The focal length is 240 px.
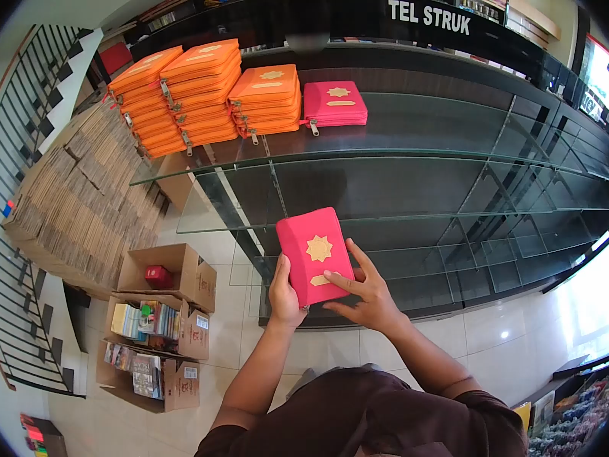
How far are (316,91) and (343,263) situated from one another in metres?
0.329

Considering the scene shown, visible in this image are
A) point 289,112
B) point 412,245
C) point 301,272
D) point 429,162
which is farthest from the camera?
point 412,245

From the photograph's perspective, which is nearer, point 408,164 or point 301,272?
point 301,272

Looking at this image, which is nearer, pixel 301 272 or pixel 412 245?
pixel 301 272

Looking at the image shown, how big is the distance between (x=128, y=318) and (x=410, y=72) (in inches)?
72.90

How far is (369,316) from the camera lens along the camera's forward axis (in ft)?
1.153

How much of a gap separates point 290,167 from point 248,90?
37.3cm

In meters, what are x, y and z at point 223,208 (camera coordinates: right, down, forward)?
(-0.285, -0.072, 0.794)

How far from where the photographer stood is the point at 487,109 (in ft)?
1.457

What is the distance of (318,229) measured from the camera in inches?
15.57

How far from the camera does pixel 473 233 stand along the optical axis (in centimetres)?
99.3

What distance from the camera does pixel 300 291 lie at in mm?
382

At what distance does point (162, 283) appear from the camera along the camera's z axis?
1.645 meters

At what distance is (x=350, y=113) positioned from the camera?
1.154ft

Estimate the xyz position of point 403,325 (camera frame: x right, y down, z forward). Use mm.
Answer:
(172, 166, 356)

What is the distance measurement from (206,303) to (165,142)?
1388 millimetres

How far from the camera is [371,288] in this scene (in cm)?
35.3

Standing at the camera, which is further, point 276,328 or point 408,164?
point 408,164

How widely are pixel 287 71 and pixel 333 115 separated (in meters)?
0.128

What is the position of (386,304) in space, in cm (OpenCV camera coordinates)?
(13.3, 12.3, 35.2)

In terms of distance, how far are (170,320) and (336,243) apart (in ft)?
4.972

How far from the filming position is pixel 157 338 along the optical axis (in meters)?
1.357

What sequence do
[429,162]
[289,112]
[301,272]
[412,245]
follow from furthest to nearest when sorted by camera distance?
[412,245]
[429,162]
[301,272]
[289,112]
